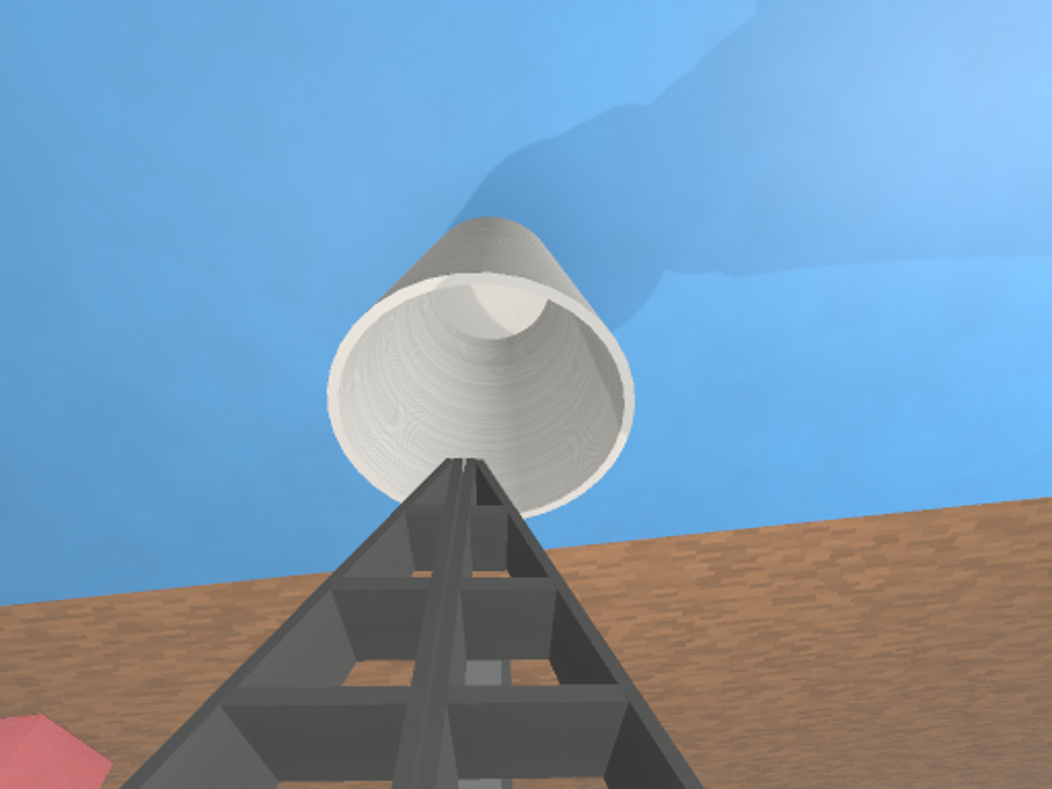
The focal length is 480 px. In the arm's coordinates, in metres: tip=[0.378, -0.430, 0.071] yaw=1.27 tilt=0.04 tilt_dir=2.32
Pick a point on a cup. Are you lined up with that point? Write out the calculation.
Cup: pixel (483, 372)
Where the gripper would land: (484, 271)
Offset right in the image: about 0.000 m
Offset up in the image: about -0.039 m
Image right, in the arm's axes = (cos(yaw), sin(yaw)) = (cos(1.27), sin(1.27)) = (0.296, 0.955)
Image up, in the arm's axes = (-sin(yaw), cos(yaw)) = (-0.955, 0.296)
Move = offset right * image right + offset up * image up = 0.000 * (0.296, 0.955) + (-0.039) * (-0.955, 0.296) = (0.037, -0.012) m
Target = tip + move = (0.378, -0.430) + (0.037, -0.012) = (0.415, -0.442) m
Distance to move = sqrt(0.037^2 + (-0.012)^2) = 0.039 m
Lined up (within 0.02 m)? 0.039 >= 0.02, so no
